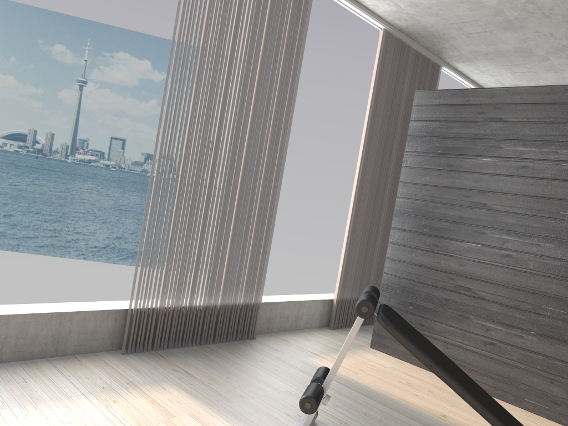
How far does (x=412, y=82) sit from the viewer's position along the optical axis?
4.78 m

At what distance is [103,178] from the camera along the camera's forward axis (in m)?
30.9

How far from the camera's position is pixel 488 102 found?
11.7 feet

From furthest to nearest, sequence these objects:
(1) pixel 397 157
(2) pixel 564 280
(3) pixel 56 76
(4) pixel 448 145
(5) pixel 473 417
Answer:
(3) pixel 56 76
(1) pixel 397 157
(4) pixel 448 145
(2) pixel 564 280
(5) pixel 473 417

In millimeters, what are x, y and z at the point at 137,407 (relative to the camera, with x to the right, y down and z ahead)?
(-701, 928, 2349)

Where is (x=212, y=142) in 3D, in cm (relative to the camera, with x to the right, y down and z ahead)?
(-47, -46, 323)

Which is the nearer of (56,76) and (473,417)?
(473,417)

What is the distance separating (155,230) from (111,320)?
60 cm

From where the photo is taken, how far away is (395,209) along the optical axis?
4.03m

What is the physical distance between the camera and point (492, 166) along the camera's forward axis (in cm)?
351

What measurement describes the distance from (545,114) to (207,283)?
2546 mm

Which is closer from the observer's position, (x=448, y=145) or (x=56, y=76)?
(x=448, y=145)

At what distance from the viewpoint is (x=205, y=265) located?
3.35 metres

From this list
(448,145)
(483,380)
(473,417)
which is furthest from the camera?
(448,145)

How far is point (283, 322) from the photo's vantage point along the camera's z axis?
4.08m

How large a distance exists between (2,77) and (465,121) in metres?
31.9

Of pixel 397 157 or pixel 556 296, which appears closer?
pixel 556 296

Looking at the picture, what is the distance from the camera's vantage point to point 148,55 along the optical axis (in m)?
31.1

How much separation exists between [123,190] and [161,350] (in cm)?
2971

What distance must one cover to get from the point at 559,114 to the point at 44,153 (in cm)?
3144

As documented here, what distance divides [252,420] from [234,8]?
8.15 feet

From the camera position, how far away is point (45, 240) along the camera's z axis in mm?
30296

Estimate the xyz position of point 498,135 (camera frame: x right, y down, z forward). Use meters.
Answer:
(1.53, -0.55, 3.50)
